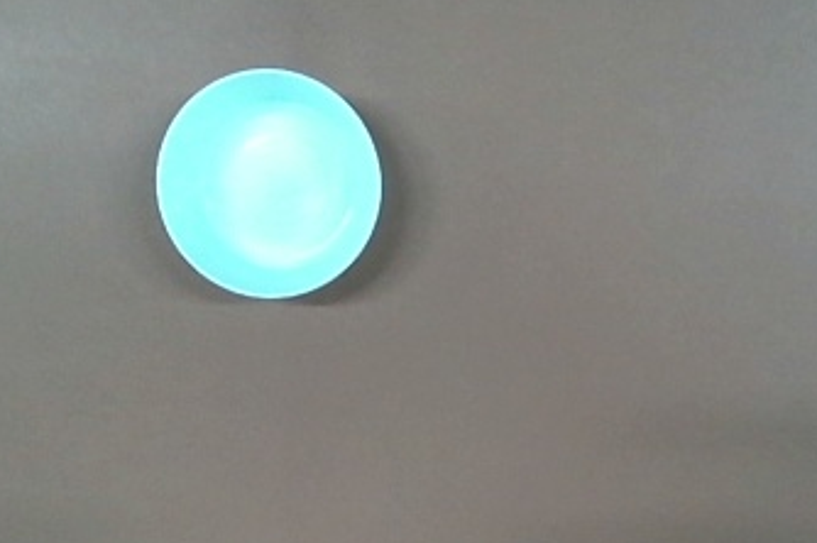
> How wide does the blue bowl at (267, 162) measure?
Approximately 12.0 centimetres.
